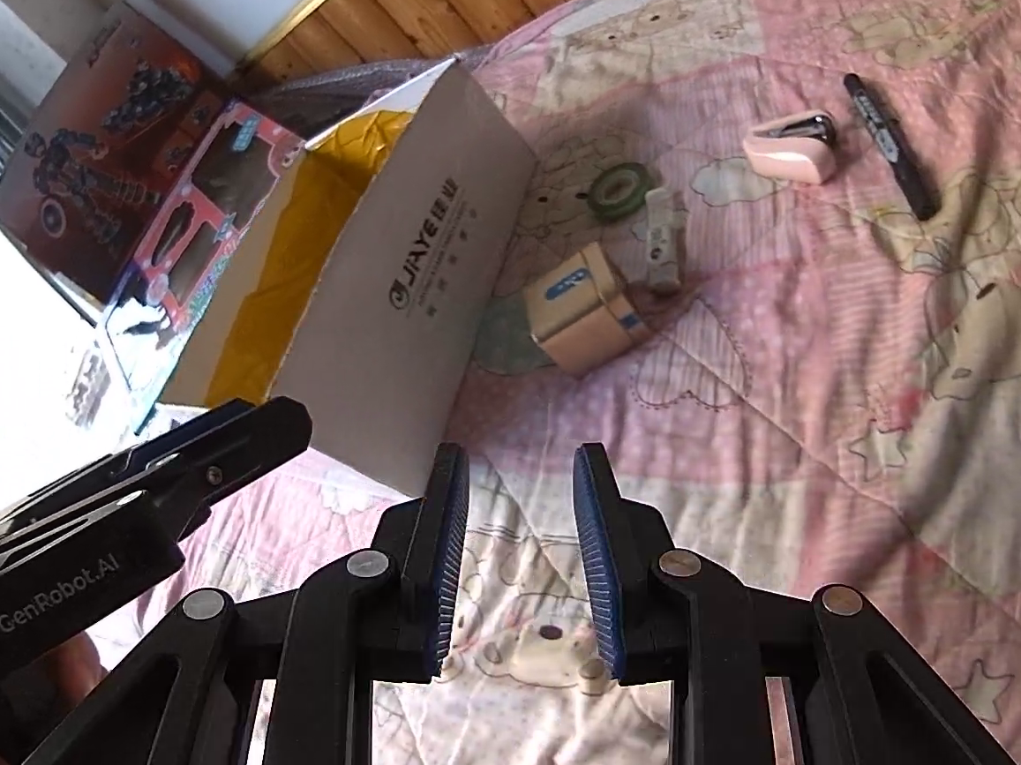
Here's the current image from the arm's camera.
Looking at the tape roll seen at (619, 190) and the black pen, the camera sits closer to the black pen.
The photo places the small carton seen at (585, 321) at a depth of 0.275 meters.
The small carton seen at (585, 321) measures 0.053 meters across.
